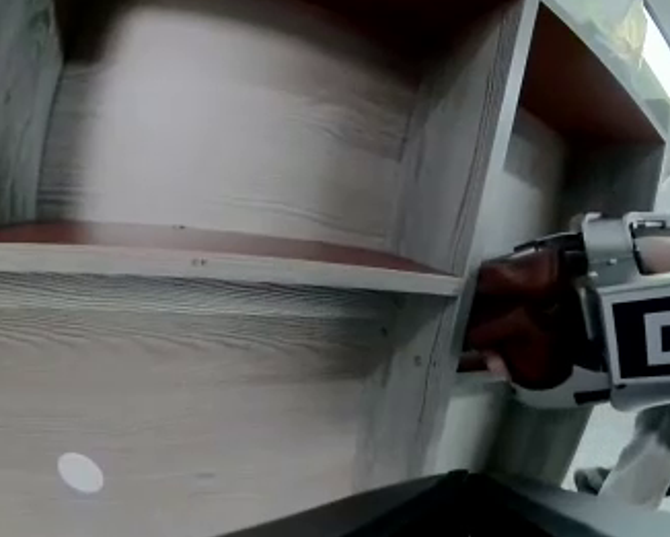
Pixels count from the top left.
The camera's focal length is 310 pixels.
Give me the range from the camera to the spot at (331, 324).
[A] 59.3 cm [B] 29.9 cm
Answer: B
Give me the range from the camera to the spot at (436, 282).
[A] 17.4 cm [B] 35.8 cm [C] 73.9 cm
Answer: A
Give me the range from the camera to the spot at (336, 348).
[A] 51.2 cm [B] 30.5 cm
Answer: B
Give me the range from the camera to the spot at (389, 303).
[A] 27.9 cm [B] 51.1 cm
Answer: A
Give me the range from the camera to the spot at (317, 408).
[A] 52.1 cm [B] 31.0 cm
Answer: B
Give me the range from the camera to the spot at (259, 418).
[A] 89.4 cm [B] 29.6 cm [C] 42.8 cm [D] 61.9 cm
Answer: B
